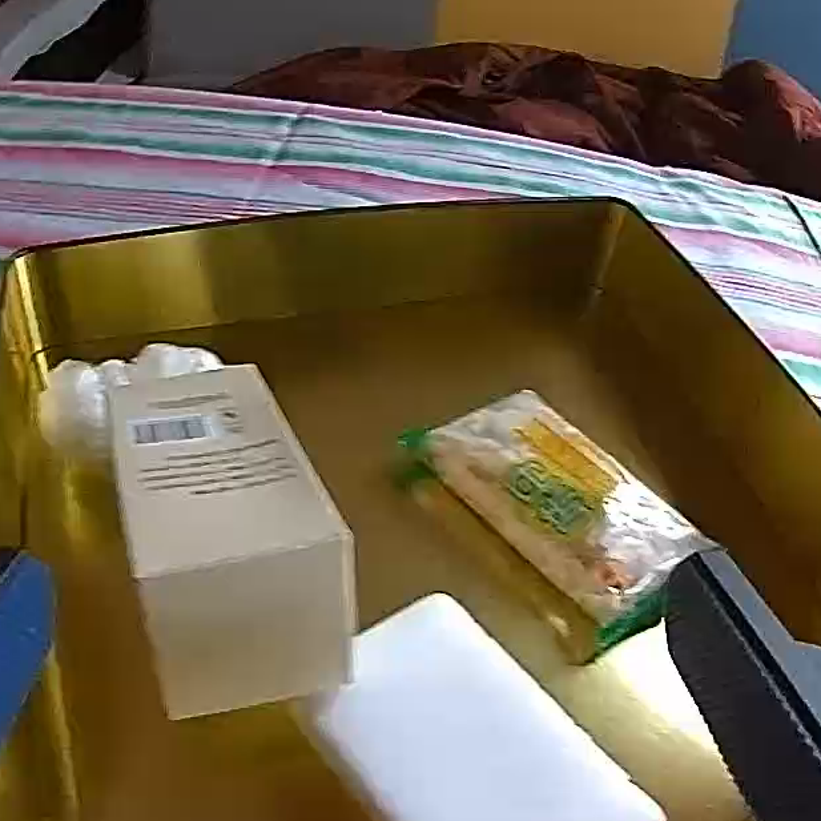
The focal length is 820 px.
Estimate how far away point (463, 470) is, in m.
0.283
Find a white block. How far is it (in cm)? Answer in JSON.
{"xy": [504, 808], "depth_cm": 17.7}
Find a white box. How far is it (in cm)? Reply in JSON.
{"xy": [238, 543], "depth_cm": 18.1}
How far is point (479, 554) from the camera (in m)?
0.273
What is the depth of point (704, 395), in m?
0.323
